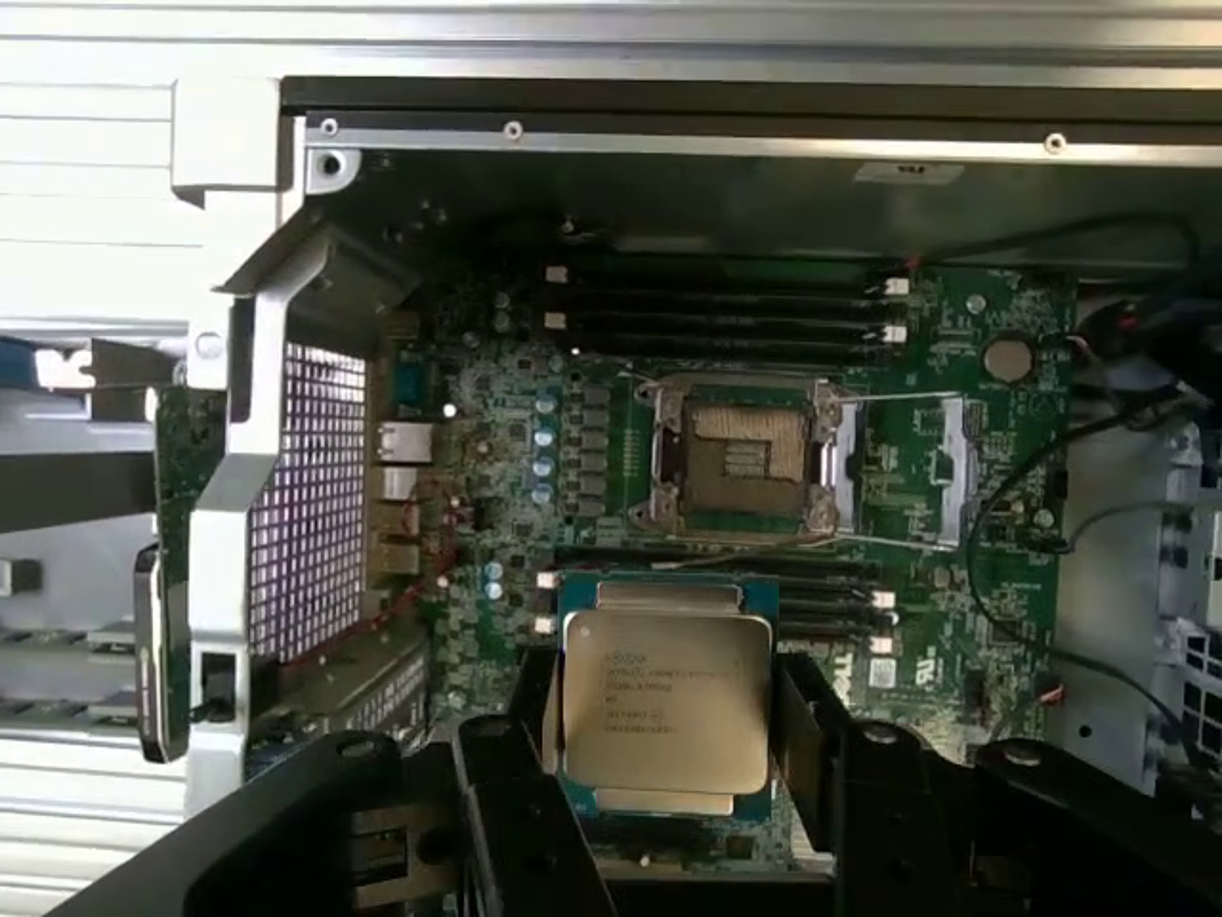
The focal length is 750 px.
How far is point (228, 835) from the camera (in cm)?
7.8
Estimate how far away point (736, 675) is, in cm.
13.6
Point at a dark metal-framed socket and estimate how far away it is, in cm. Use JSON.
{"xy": [741, 455], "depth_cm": 34.2}
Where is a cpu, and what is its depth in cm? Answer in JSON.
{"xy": [663, 698], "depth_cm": 13.6}
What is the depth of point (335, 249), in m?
0.23
